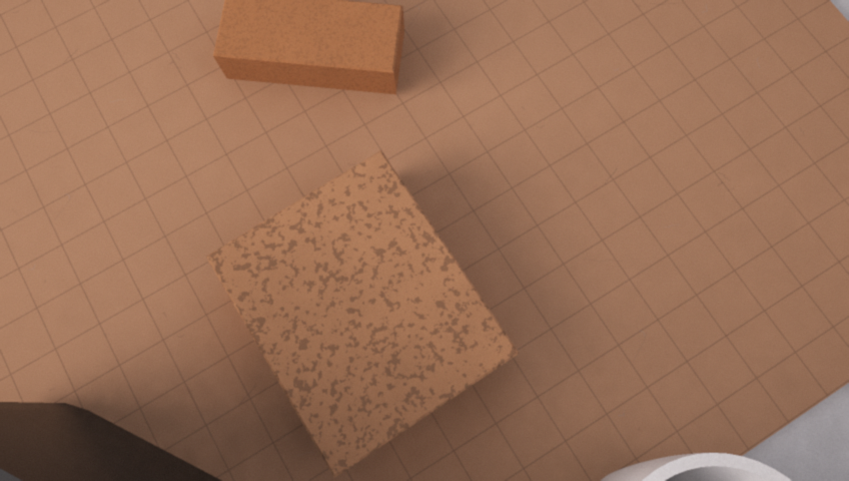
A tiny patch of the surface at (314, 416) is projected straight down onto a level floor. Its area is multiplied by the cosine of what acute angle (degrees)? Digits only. 0
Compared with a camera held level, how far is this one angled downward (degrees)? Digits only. 75
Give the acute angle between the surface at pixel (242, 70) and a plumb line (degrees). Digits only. 0
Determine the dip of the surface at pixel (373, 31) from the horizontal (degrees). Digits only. 0
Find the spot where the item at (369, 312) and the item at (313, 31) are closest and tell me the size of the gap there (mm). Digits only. 39
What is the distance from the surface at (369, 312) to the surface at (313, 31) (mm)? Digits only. 125
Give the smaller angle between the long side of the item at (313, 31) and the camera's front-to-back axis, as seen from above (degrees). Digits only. 81
